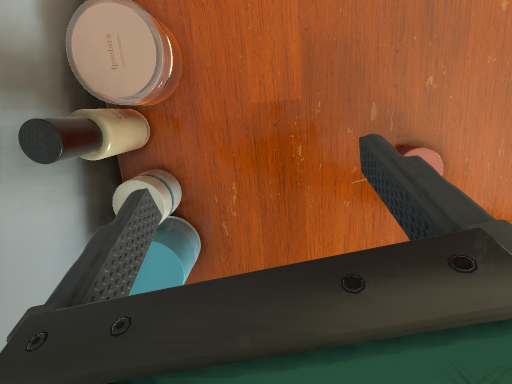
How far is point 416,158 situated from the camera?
0.11m

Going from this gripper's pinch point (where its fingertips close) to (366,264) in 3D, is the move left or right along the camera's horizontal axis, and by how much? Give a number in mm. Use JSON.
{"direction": "right", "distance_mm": 25}

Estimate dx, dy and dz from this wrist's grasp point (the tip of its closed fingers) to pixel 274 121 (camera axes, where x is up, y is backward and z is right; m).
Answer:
(0.056, -0.102, 0.018)

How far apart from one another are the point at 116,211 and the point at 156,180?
0.134 feet

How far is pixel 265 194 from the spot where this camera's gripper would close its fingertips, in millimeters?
122

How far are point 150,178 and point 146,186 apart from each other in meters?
0.01

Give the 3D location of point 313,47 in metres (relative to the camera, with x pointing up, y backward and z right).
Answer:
(0.119, -0.237, 0.047)

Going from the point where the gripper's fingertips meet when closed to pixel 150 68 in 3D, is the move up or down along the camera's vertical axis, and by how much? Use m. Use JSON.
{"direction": "up", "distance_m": 0.081}

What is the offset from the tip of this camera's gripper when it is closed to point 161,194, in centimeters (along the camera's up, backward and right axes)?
(-0.9, -7.9, -7.5)

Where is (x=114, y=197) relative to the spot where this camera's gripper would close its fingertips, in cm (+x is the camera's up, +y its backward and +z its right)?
(-1.1, -8.2, -11.4)

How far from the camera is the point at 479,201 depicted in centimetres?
26.3

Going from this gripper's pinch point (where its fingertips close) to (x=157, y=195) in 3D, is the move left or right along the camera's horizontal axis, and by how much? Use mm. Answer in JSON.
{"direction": "left", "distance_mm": 78}

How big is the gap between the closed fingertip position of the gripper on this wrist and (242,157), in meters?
0.12

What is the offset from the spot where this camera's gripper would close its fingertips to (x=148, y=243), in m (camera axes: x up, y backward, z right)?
(-0.032, 0.012, -0.051)

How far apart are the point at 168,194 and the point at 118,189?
0.04m

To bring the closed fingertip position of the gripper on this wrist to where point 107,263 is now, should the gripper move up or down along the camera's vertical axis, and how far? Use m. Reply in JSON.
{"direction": "down", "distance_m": 0.034}

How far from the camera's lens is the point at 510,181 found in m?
0.26

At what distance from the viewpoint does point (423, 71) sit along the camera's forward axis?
236mm

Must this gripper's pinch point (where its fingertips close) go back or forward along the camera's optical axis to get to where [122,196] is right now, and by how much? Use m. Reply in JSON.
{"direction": "forward", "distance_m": 0.081}

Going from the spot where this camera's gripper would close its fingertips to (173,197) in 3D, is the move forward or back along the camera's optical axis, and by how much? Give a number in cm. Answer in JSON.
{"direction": "forward", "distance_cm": 9.9}
